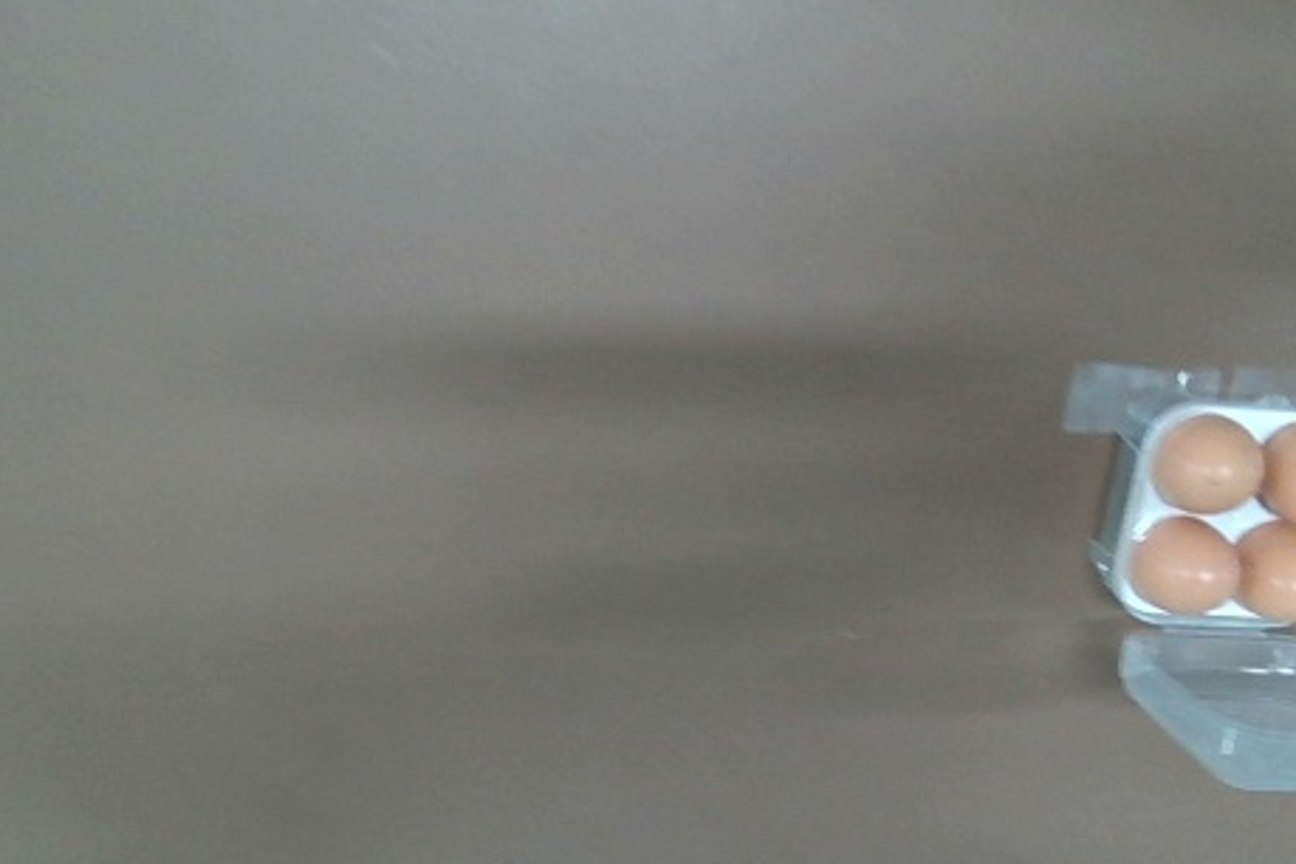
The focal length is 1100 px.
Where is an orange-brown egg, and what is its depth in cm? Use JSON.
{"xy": [1288, 571], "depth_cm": 45.9}
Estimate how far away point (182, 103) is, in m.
0.40
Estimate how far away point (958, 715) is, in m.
0.53
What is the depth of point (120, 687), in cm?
48.2
